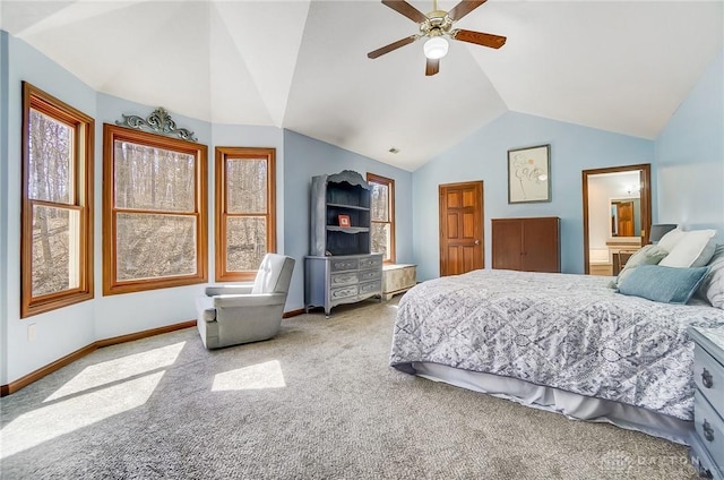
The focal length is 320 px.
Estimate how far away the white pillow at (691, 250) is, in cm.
208.5
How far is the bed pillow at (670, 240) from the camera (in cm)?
251.2
